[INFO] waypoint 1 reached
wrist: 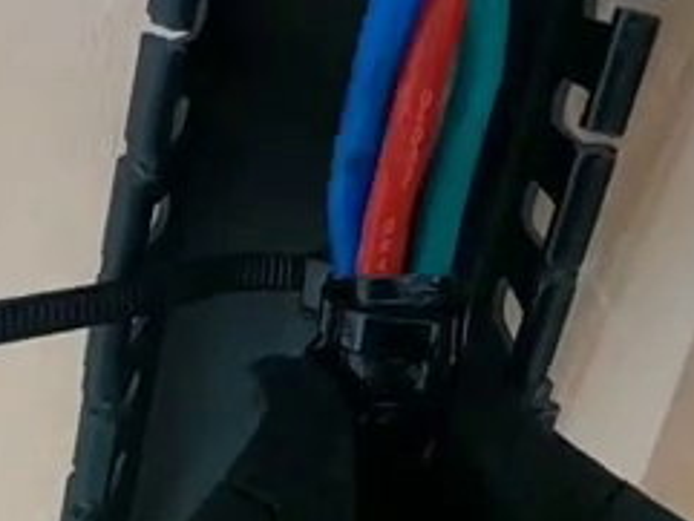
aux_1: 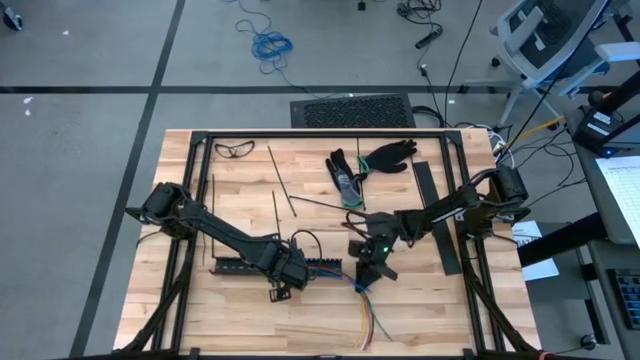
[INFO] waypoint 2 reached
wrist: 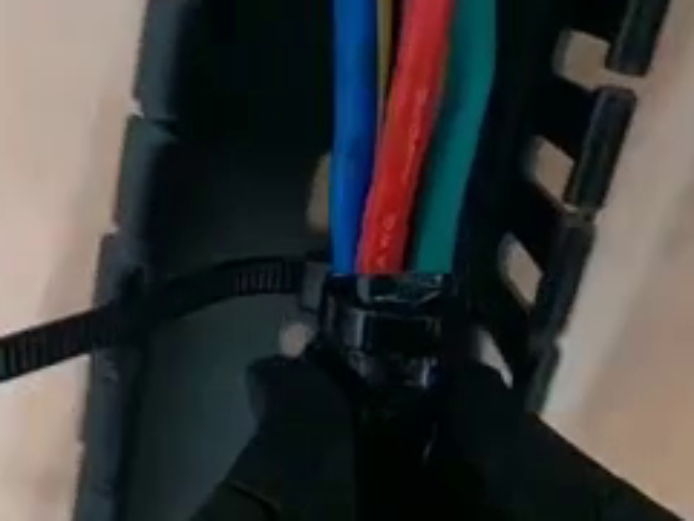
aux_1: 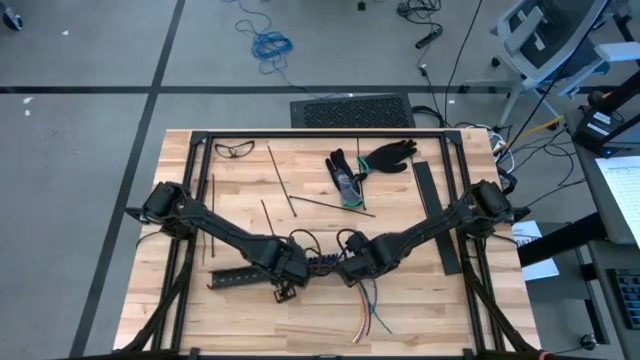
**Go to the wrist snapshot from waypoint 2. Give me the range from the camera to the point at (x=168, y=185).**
14.2 cm

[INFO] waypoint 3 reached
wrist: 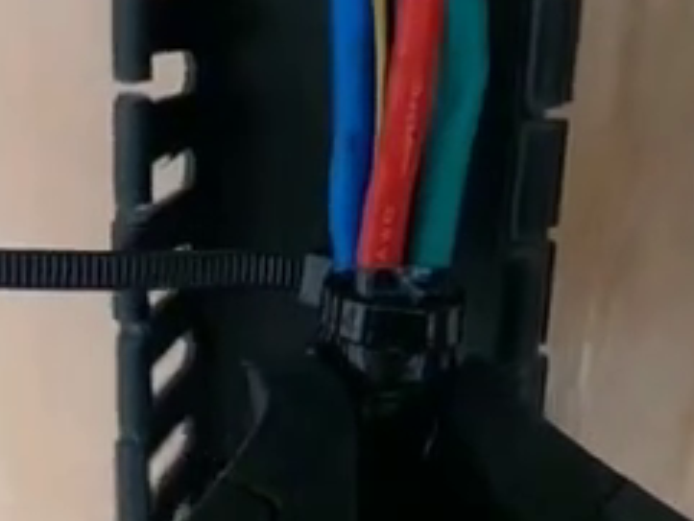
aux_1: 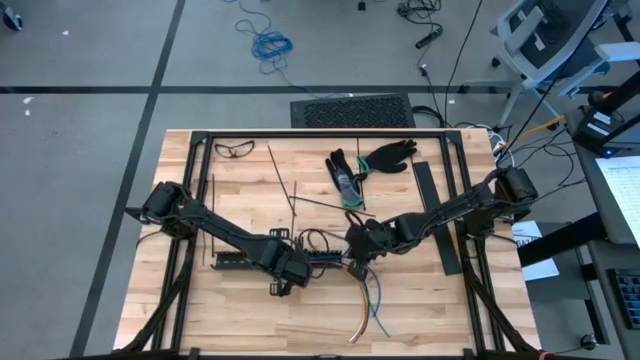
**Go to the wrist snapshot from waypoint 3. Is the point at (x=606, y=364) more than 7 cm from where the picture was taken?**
yes

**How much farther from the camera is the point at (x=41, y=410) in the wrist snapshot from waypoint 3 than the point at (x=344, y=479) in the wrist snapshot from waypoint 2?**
9.2 cm

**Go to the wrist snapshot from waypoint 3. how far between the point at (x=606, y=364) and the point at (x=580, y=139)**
3.6 cm

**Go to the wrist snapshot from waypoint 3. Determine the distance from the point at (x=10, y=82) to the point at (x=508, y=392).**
10.1 cm

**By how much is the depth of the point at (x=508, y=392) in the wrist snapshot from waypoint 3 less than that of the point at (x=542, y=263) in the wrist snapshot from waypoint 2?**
4.6 cm

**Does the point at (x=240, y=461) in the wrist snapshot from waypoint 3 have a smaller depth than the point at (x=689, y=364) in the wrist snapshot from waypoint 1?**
yes

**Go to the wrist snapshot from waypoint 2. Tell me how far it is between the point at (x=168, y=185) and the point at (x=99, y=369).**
3.3 cm

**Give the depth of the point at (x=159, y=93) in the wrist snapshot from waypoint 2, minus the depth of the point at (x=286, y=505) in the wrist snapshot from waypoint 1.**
6.7 cm

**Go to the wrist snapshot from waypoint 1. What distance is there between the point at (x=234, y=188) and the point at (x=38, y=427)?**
5.5 cm

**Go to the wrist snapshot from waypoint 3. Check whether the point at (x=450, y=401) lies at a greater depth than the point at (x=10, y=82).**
no

